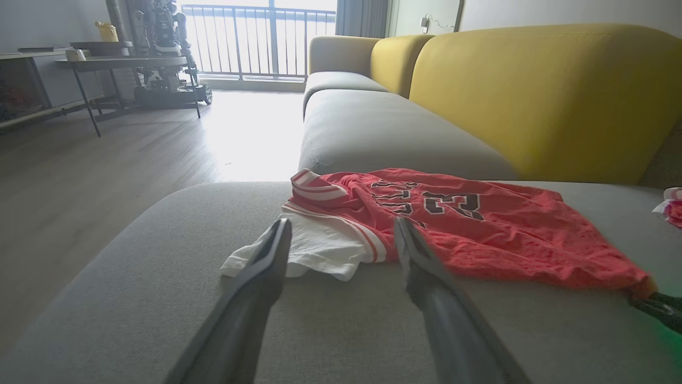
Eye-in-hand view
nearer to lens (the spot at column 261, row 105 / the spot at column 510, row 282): the spot at column 510, row 282
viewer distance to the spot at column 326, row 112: 38.9 inches
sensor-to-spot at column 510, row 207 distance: 14.1 inches
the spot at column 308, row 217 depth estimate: 12.5 inches
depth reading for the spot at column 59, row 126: 71.6 inches
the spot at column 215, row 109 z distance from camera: 95.7 inches
